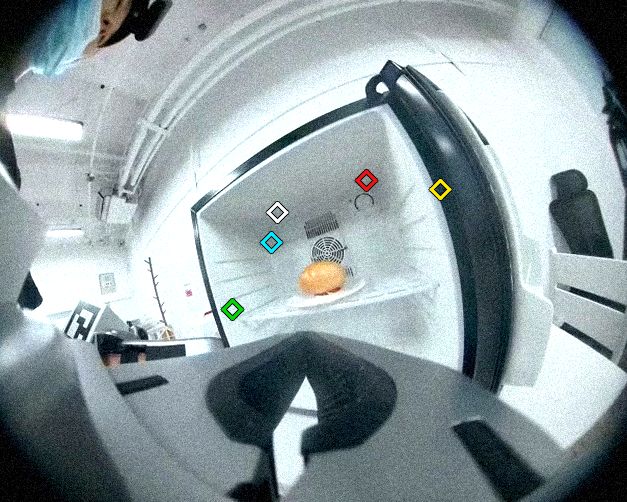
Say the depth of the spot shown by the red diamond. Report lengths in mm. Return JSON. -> {"value_mm": 331}
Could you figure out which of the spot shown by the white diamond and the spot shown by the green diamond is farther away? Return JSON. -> {"value": "spot shown by the white diamond"}
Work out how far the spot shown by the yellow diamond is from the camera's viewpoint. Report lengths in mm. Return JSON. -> {"value_mm": 131}
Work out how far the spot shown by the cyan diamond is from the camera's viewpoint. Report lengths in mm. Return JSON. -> {"value_mm": 456}
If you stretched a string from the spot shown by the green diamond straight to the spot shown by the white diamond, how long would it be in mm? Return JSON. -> {"value_mm": 258}
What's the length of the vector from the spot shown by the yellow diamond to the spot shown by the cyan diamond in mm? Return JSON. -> {"value_mm": 415}
